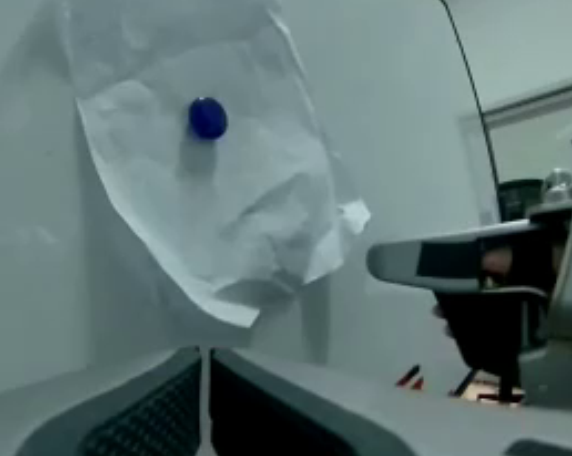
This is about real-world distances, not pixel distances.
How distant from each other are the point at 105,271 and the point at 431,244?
181 mm

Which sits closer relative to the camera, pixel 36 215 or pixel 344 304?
pixel 36 215

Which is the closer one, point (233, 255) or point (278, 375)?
point (278, 375)

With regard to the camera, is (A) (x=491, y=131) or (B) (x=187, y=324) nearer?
(B) (x=187, y=324)

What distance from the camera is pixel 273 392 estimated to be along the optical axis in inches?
3.28

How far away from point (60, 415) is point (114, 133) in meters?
0.15

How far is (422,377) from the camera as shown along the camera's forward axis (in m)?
0.43

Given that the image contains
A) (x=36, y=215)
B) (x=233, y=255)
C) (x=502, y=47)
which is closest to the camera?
(x=36, y=215)

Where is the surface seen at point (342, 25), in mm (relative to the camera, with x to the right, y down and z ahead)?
(78, -241, 368)

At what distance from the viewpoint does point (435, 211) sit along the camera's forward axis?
0.49 metres

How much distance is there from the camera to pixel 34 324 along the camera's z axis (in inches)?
5.17

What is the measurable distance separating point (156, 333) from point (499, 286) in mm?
185

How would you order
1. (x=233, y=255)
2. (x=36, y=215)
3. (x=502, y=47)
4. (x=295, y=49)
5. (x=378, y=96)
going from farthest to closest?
(x=502, y=47)
(x=378, y=96)
(x=295, y=49)
(x=233, y=255)
(x=36, y=215)

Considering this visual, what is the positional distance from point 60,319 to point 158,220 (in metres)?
0.08

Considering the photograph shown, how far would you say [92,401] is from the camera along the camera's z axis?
66 millimetres

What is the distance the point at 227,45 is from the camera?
0.23m

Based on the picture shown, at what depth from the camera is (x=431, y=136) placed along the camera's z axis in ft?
1.70

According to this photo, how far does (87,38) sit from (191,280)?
0.16 m

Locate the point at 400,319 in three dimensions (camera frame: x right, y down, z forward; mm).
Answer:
(130, 104, 384)

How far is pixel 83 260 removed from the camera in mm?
151

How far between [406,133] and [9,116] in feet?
1.48

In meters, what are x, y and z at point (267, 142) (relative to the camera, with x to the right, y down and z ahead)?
(-0.013, -0.065, 0.251)

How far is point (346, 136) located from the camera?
337mm
